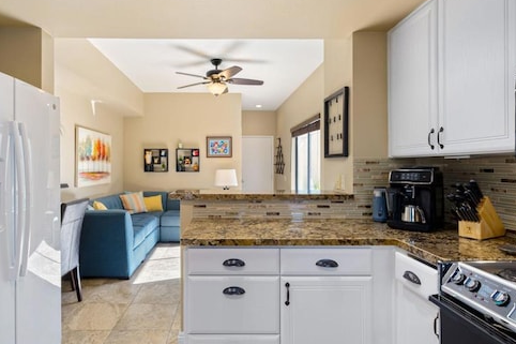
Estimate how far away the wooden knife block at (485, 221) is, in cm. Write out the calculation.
Edges: (457, 229), (505, 229)
Actual size ≈ 24.6 cm
Size in pixels = 505 − 457 = 48 px
Focal length ≈ 330 px
Depth = focal length × actual size / size in pixels = 330 × 24.6 / 48 = 169.1 cm
